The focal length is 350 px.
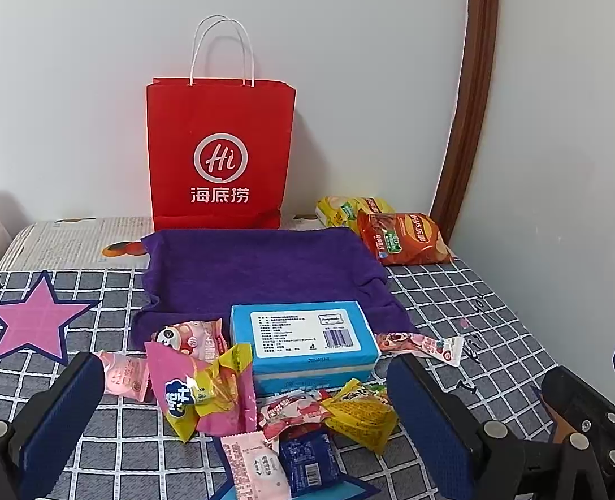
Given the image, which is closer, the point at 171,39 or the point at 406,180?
the point at 171,39

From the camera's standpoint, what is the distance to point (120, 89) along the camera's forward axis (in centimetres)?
49.9

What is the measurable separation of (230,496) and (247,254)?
15.11 inches

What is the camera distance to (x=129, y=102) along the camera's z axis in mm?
518

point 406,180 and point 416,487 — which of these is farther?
point 406,180

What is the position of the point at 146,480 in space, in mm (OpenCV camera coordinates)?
(-134, 207, 235)

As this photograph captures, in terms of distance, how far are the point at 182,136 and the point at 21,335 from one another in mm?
369

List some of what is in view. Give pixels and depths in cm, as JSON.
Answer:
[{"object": "dark blue packet", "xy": [311, 461], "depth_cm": 27.7}, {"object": "purple towel", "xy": [257, 268], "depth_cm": 54.3}, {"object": "pink star", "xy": [34, 320], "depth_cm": 35.3}, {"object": "pale pink packet", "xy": [257, 472], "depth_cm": 26.0}, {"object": "grey checked cloth", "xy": [138, 481], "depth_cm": 23.1}, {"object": "blue box", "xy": [302, 336], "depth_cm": 36.5}]

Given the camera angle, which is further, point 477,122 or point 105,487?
point 477,122

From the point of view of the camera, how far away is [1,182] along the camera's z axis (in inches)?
18.88

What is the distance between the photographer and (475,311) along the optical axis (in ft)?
1.81

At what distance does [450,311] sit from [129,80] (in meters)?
0.67

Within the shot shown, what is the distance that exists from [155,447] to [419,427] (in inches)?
11.22

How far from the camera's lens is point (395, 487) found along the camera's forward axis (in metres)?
0.28

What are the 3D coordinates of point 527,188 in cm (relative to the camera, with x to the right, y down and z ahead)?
(49.0, -13.4, 64.6)

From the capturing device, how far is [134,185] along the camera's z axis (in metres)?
0.60

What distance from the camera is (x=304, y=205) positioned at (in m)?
0.76

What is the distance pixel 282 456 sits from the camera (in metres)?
0.28
